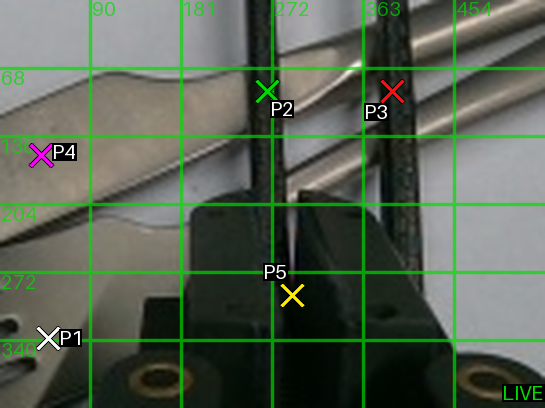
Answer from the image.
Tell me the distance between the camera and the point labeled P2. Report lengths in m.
0.127m, roughly.

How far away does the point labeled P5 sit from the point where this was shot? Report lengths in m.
0.097m.

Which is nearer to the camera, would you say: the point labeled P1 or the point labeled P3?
The point labeled P1 is the nearer one.

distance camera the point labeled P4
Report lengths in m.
Depth: 0.117m.

